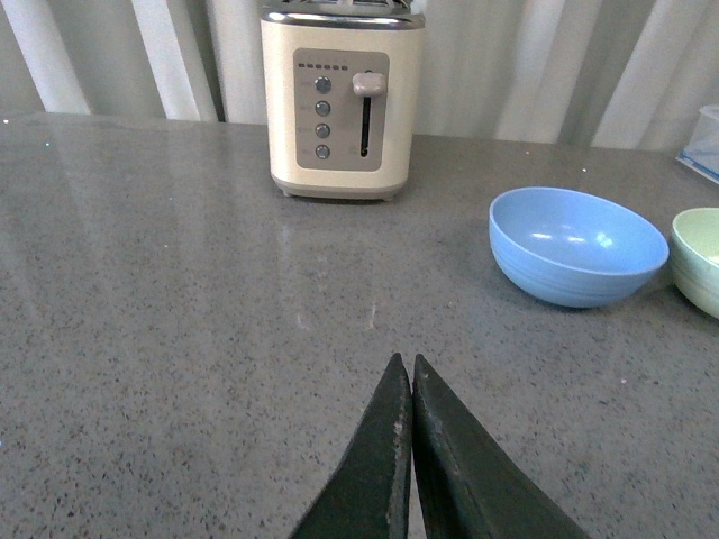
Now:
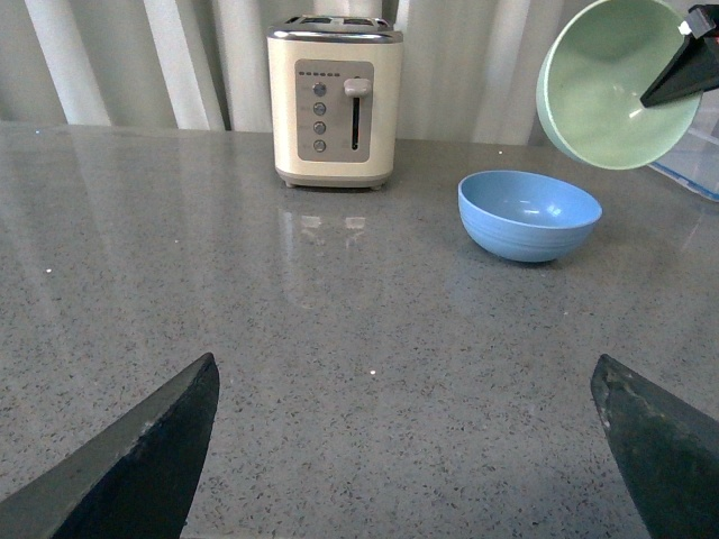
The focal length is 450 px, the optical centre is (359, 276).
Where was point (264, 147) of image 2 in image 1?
[260, 144]
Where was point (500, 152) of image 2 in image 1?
[527, 152]
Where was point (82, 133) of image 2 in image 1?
[56, 123]
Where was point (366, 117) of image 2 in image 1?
[379, 119]
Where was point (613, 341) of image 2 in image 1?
[689, 427]
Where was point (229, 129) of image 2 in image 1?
[223, 120]
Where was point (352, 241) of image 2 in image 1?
[359, 273]
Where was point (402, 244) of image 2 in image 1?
[420, 276]
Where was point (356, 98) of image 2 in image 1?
[367, 97]
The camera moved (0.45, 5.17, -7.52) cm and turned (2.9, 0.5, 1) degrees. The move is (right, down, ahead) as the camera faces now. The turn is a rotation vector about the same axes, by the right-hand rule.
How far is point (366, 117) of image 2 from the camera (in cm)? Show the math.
Same point in image 1: (379, 119)
Lens distortion: small
Without the rotation = (379, 119) rotated by (-2.9, -0.5, -1) degrees = (372, 144)
Shift in y = 144 - 117 = 27 px
Pixels from centre = 144 - 276 = -132 px
Depth = (focal length * move down - pixels from centre * move ahead) / shift = (450 * 5.17 - (-132) * (-7.52)) / 27 = (2326.5 - 992.64) / 27 = 1333.86 / 27 = 49.4 cm
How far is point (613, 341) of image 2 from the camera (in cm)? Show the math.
Same point in image 1: (689, 427)
Lens distortion: small
Without the rotation = (689, 427) rotated by (-2.9, -0.5, -1) degrees = (692, 446)
Shift in y = 446 - 341 = 105 px
Pixels from centre = 446 - 276 = 170 px
Depth = (focal length * move down - pixels from centre * move ahead) / shift = (450 * 5.17 - 170 * (-7.52)) / 105 = (2326.5 - (-1278.4)) / 105 = 3604.9 / 105 = 34.3 cm
